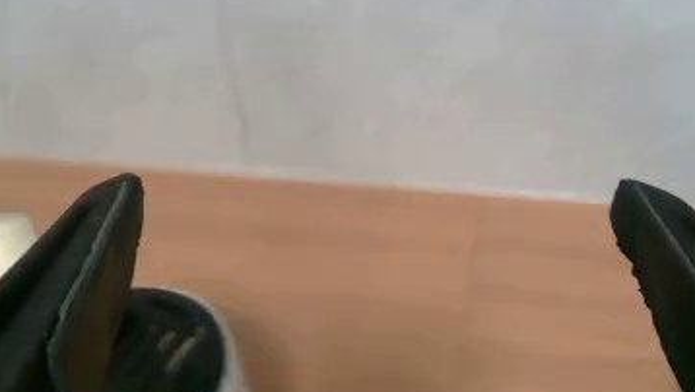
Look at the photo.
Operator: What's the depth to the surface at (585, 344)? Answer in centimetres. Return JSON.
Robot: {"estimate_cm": 60.3}
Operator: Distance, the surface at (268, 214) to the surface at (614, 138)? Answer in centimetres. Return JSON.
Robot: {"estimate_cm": 41.7}
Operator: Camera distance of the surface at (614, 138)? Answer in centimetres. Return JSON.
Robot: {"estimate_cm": 70.5}
